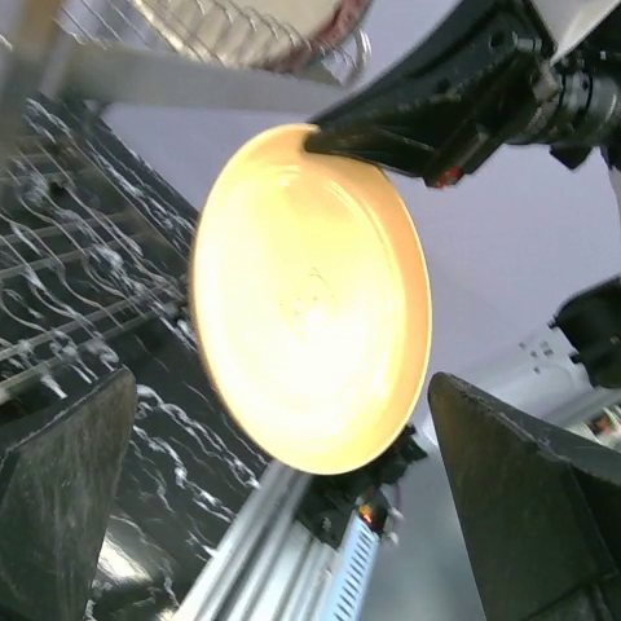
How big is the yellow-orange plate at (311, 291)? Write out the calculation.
Actual span ≈ 19.1 cm
Edges: (310, 126), (310, 472)
Span in pixels = 472 - 126 = 346 px
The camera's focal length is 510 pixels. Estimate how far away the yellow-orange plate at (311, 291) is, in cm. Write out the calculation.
Distance = focal length * actual span / span in pixels = 510 * 19.1 / 346 = 28.2 cm
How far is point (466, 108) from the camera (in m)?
0.271
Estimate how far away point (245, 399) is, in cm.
25.4
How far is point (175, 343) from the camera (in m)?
0.661
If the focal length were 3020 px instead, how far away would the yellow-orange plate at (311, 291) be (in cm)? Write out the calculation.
Distance = focal length * actual span / span in pixels = 3020 * 19.1 / 346 = 166.7 cm
